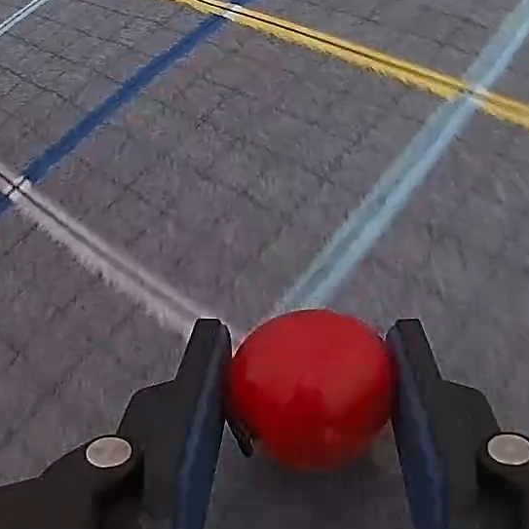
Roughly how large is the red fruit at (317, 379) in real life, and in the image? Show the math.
Real size ≈ 2.9 cm
Opposite edges: (260, 443), (367, 326)
Size in the image = √((367 − 260)² + (443 − 326)²) = 159 px
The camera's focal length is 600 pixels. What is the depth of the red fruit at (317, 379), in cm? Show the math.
Depth = focal length × real size / size in the image = 600 × 2.9 / 159 = 10.9 cm
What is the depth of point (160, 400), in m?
0.09
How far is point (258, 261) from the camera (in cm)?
15.6
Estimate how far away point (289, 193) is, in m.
0.17
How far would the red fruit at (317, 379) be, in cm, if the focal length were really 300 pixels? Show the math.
Depth = focal length × real size / size in the image = 300 × 2.9 / 159 = 5.5 cm
